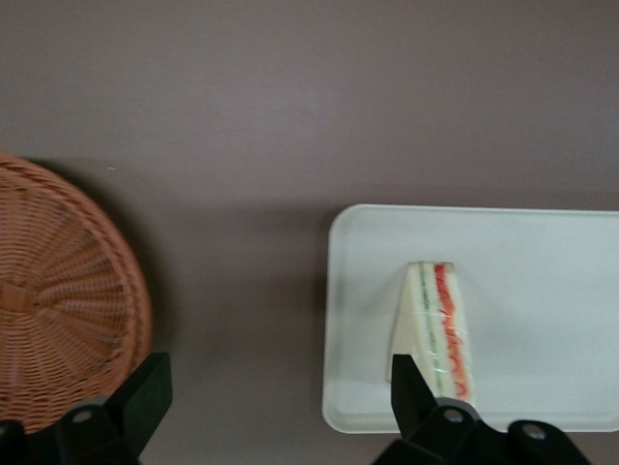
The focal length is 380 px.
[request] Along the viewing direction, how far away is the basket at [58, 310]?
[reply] 15.0 inches
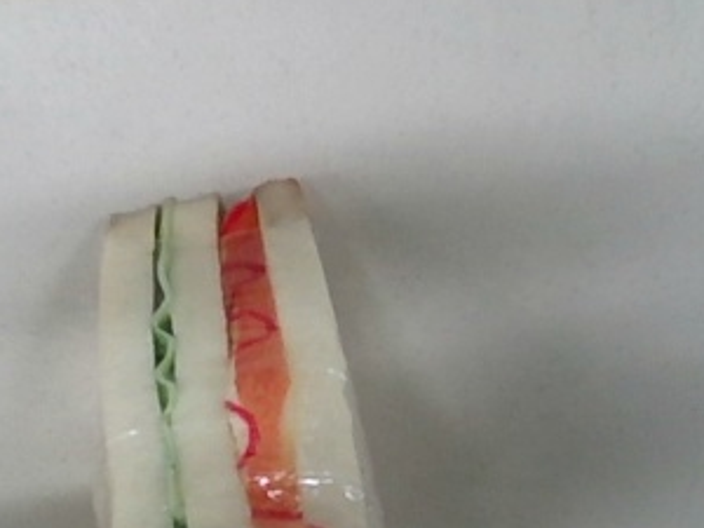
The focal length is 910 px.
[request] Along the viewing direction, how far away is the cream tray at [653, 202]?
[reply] 9.0 inches
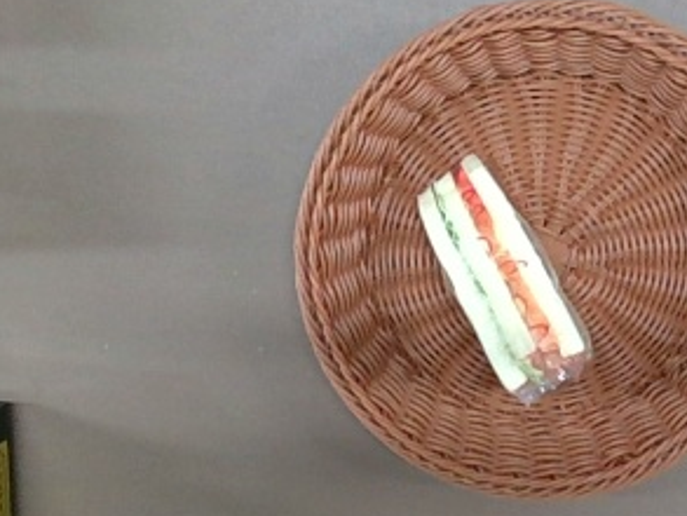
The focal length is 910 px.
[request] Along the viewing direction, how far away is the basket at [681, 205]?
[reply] 21.5 inches
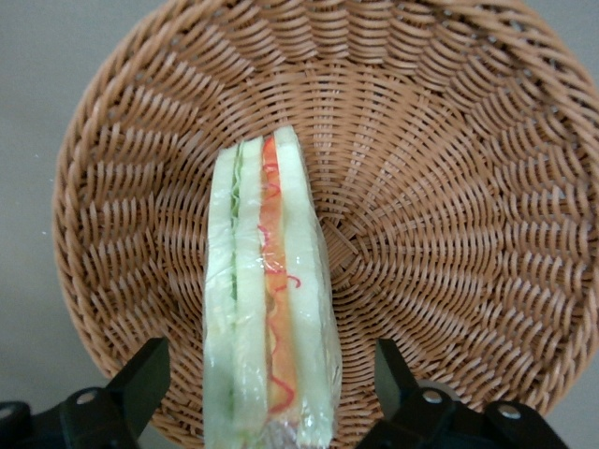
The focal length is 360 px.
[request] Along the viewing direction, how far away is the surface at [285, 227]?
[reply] 6.4 inches
